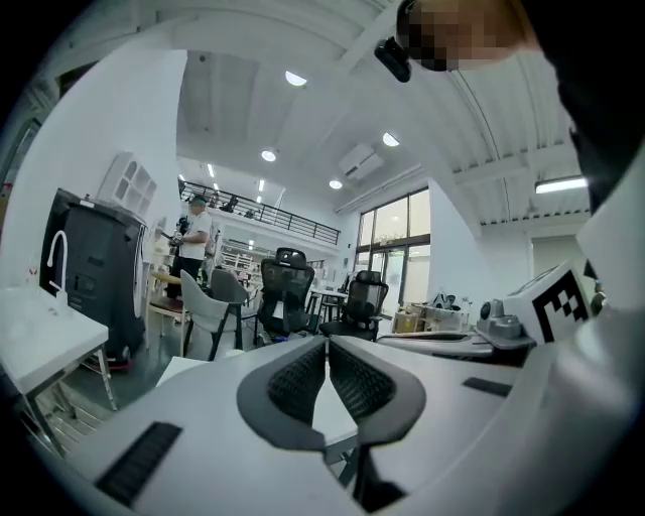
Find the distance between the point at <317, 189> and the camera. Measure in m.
6.51 metres.
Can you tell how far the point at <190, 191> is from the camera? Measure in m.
4.83 metres.
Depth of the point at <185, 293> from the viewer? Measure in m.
0.79 metres.
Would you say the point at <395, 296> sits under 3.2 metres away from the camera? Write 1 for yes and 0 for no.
0
